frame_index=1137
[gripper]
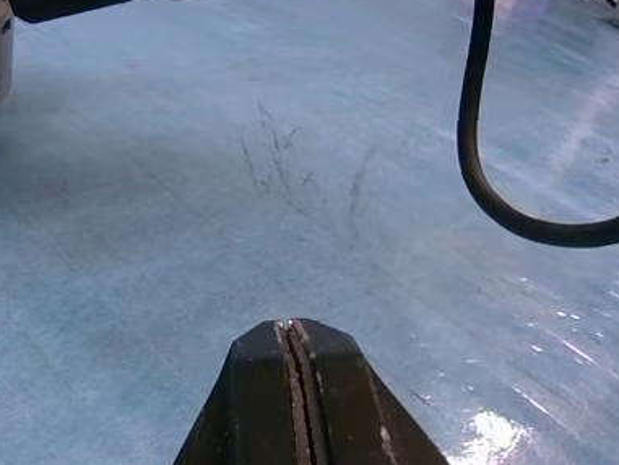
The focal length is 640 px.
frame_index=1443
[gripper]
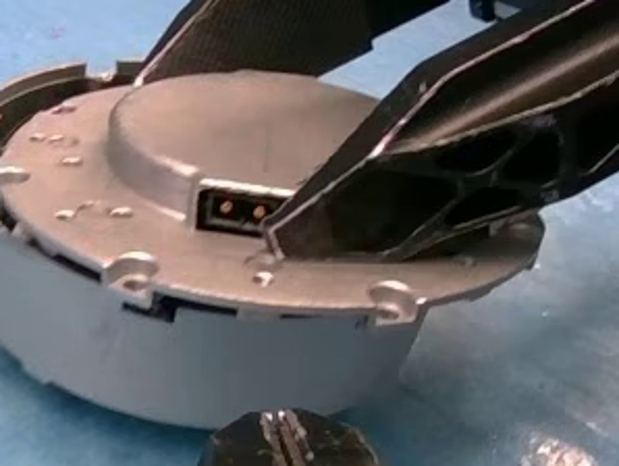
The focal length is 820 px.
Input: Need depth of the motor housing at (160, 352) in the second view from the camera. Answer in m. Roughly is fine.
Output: 0.12 m
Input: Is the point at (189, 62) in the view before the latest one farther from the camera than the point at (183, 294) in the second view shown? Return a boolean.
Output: true
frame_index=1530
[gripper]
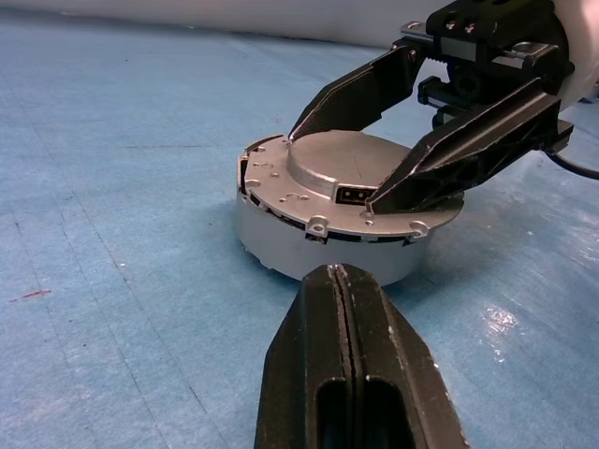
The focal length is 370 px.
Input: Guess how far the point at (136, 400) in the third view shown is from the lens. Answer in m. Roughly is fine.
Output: 0.10 m
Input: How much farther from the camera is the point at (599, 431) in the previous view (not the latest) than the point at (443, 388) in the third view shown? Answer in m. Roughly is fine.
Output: 0.12 m
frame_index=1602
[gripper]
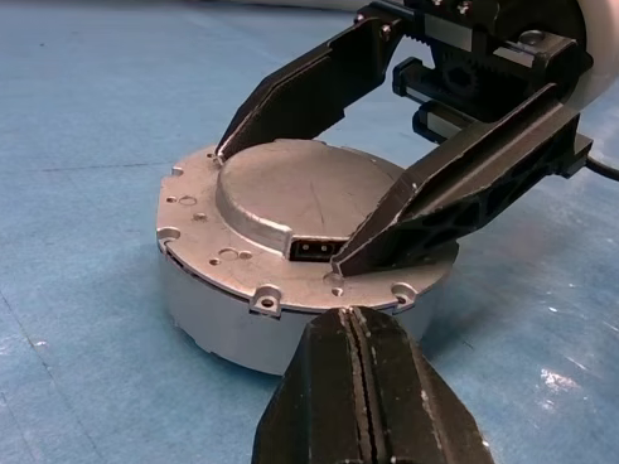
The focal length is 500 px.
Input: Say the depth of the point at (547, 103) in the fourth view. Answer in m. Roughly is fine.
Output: 0.14 m
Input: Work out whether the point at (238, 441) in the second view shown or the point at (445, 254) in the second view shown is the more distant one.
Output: the point at (445, 254) in the second view shown
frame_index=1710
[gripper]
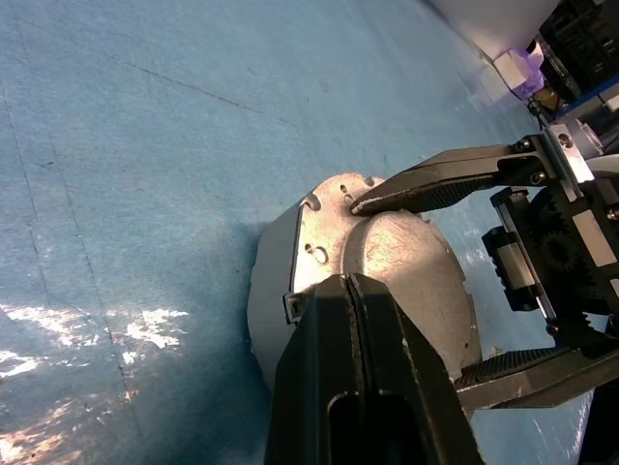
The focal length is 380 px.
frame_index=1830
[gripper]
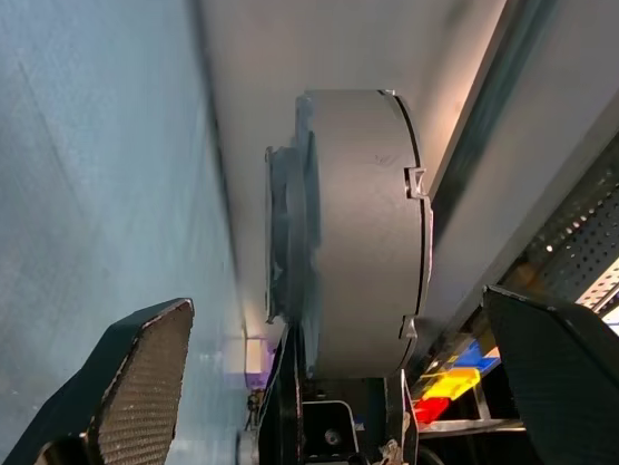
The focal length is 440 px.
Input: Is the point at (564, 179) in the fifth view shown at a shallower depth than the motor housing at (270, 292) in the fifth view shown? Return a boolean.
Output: false
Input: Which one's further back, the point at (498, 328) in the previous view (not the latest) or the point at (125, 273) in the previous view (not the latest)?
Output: the point at (498, 328) in the previous view (not the latest)
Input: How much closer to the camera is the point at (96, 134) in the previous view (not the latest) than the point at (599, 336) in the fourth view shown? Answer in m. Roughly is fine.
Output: 0.07 m
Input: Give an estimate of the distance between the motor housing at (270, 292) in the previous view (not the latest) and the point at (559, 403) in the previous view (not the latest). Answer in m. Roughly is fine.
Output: 0.09 m
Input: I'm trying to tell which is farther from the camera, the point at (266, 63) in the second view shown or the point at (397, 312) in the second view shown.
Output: the point at (266, 63) in the second view shown
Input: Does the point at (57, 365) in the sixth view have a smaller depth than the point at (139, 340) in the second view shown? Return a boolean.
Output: false
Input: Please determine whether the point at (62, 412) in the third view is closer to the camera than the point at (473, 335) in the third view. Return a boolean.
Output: true
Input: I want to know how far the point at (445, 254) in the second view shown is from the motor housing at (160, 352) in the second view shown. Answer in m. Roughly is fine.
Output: 0.04 m
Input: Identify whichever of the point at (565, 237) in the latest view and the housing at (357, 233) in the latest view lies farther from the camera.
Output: the point at (565, 237) in the latest view
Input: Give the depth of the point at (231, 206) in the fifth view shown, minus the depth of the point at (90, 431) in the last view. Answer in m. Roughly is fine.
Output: 0.09 m
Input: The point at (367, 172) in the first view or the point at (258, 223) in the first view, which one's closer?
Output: the point at (258, 223) in the first view
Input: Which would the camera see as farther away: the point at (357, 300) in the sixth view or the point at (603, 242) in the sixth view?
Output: the point at (603, 242) in the sixth view
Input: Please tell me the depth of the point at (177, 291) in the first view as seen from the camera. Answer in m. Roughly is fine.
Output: 0.16 m
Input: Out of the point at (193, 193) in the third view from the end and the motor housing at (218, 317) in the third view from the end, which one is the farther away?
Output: the point at (193, 193) in the third view from the end
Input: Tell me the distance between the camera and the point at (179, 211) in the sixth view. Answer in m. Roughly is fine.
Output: 0.45 m
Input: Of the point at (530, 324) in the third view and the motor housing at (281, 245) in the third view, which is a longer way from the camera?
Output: the point at (530, 324) in the third view
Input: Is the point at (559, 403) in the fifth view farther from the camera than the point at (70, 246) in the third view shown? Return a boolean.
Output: false
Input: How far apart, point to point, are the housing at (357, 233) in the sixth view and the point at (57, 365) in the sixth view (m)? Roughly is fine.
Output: 0.17 m
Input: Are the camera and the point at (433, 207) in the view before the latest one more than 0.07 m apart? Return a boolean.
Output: true
